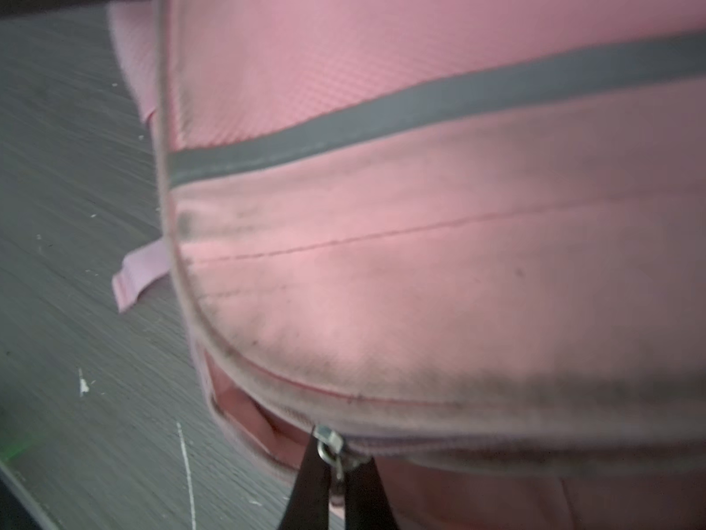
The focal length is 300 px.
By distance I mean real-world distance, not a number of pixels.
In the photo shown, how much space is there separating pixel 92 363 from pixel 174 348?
8.1 centimetres

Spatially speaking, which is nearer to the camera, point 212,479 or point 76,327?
point 212,479

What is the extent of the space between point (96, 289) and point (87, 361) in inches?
2.06

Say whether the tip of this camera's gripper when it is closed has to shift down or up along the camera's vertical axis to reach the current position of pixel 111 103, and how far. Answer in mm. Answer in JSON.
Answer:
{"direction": "up", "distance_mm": 175}

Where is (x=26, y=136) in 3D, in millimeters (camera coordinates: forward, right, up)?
(261, -302, 112)

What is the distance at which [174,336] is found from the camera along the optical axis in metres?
0.203

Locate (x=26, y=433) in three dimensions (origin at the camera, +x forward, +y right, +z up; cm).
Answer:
(23.6, -27.5, -13.3)

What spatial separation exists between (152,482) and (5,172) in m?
0.300

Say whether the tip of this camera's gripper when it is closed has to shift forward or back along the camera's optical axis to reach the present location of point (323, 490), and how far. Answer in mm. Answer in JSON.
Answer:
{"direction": "back", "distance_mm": 28}

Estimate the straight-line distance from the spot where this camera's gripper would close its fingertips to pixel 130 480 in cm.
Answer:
21.2

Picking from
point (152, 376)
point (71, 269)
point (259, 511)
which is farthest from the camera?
point (71, 269)

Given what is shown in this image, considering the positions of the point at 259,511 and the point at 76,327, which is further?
the point at 76,327

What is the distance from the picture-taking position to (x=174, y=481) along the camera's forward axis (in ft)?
0.640

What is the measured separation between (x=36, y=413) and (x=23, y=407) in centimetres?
1.9

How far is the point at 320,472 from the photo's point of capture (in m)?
0.071

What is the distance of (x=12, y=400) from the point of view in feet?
0.797

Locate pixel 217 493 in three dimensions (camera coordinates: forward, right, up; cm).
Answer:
(18.6, -8.7, -13.7)

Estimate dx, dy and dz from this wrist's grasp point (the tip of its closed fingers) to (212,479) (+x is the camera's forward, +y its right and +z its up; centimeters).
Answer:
(9.4, -8.6, -7.9)

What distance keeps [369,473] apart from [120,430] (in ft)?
0.769

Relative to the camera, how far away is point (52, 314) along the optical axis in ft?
0.775

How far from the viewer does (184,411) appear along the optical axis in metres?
0.197

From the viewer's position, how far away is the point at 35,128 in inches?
10.14

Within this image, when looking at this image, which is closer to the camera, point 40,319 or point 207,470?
point 207,470

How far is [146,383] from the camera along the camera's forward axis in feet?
0.677

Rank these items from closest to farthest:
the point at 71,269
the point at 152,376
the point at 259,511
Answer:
the point at 259,511 → the point at 152,376 → the point at 71,269

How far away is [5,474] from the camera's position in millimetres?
239

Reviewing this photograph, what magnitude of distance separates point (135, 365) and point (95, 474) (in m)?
0.086
